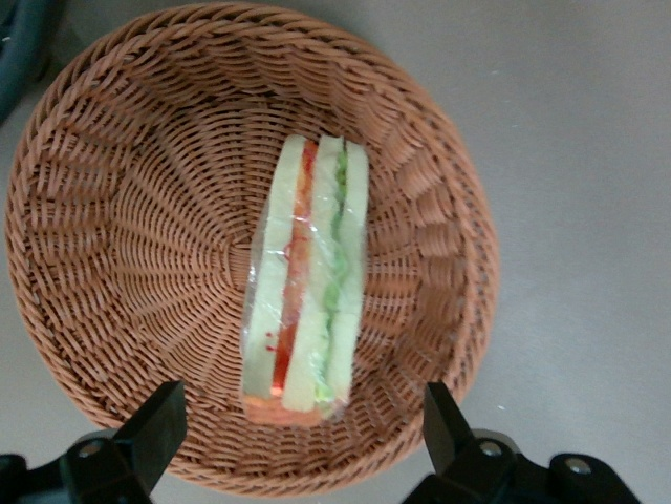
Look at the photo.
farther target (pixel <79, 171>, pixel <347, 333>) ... pixel <79, 171>
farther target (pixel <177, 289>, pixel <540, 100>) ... pixel <177, 289>
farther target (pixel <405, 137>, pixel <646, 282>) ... pixel <646, 282>
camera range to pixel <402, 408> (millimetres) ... 247
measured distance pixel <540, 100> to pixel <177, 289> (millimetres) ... 262
